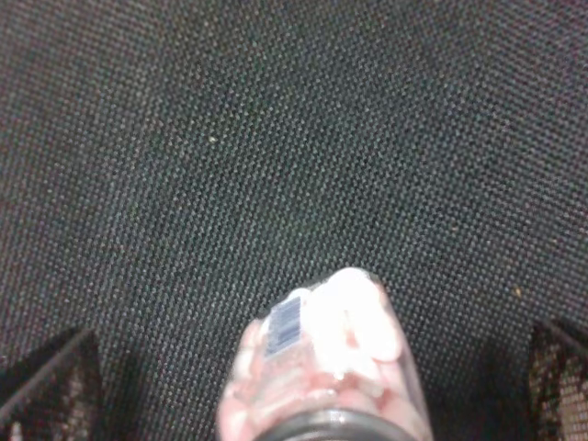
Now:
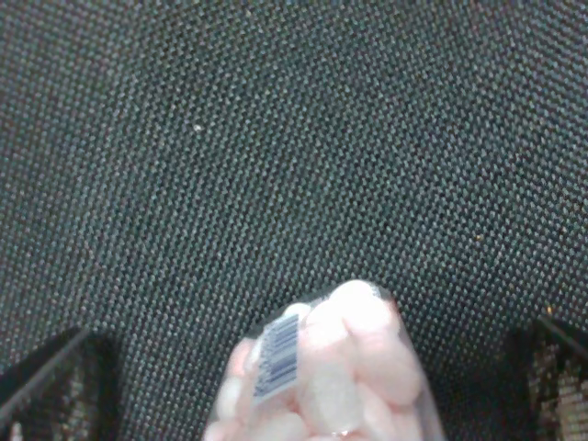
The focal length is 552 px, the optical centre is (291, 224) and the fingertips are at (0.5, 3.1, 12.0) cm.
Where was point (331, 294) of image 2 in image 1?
[328, 279]
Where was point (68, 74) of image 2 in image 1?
[103, 96]
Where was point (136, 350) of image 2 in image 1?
[160, 333]
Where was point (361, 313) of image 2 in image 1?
[355, 294]
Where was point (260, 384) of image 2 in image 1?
[270, 347]
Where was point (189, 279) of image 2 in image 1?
[205, 270]
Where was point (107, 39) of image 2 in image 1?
[136, 67]
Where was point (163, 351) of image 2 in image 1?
[184, 333]
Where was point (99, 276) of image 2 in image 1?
[128, 267]
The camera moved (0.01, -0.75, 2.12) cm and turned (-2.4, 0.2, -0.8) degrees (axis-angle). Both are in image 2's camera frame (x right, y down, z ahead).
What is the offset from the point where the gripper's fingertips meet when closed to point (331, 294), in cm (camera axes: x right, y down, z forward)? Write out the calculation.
Same point in image 1: (328, 279)
Lens distortion: small
Without the rotation = (328, 279) rotated by (2.4, -0.2, 0.8) degrees = (325, 256)
Shift in y = 256 - 294 = -38 px
Pixels from centre = 256 - 224 = 32 px
Depth = (focal length * move down - pixels from centre * move ahead) / shift = (552 * (-0.75) - 32 * 2.12) / (-38) = (-414 - 67.84) / (-38) = -481.84 / (-38) = 12.7 cm
Right of the camera = (x - centre x) * depth / focal length = (331 - 291) * 12.7 / 552 = 0.9 cm
Down from the camera = (y - centre y) * depth / focal length = (294 - 224) * 12.7 / 552 = 1.6 cm
From the fingertips = (right, down, depth) - fingertips = (0.9, 1.6, 12.7) - (0.5, 3.1, 12.0) = (0.4, -1.5, 0.7) cm
If I closed now, would that point be between the fingertips? maybe
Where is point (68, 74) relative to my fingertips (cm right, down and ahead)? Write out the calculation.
Same point in image 1: (103, 96)
Lens distortion: small
Without the rotation = (103, 96) rotated by (2.4, -0.2, 0.8) degrees = (101, 69)
Shift in x = 101 - 68 = 33 px
Pixels from centre = 101 - 291 = -190 px
Depth = (focal length * move right - pixels from centre * move ahead) / shift = (552 * 0.01 - (-190) * 2.12) / 33 = (5.52 - (-402.8)) / 33 = 408.32 / 33 = 12.4 cm
Right of the camera = (x - centre x) * depth / focal length = (68 - 291) * 12.4 / 552 = -5.0 cm
Down from the camera = (y - centre y) * depth / focal length = (74 - 224) * 12.4 / 552 = -3.4 cm
From the fingertips = (right, down, depth) - fingertips = (-5.0, -3.4, 12.4) - (0.5, 3.1, 12.0) = (-5.5, -6.5, 0.4) cm
If I closed now, would that point be between the fingertips? no
